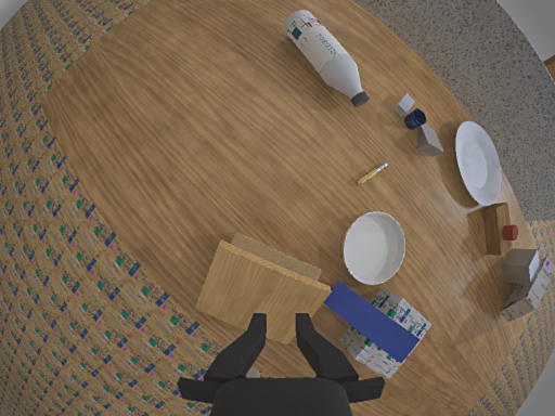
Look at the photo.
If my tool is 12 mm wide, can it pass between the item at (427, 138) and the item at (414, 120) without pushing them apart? No
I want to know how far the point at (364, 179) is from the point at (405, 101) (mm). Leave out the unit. 190
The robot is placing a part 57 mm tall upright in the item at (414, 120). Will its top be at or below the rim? No
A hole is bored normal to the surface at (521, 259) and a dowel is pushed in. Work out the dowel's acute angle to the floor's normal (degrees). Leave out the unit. 90
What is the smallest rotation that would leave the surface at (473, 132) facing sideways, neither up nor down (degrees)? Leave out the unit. 62
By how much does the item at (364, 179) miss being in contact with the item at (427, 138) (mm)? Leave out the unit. 90
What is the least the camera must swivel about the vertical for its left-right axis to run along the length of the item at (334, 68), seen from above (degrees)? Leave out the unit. 60
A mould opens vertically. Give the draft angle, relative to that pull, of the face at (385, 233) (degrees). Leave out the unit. 90
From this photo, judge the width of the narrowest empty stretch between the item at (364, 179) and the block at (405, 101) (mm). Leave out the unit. 113
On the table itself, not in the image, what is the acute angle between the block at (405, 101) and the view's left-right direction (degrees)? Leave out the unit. 48
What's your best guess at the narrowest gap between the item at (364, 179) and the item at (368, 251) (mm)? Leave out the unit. 45
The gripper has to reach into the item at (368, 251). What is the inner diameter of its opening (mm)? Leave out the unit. 112
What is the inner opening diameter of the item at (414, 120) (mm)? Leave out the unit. 29
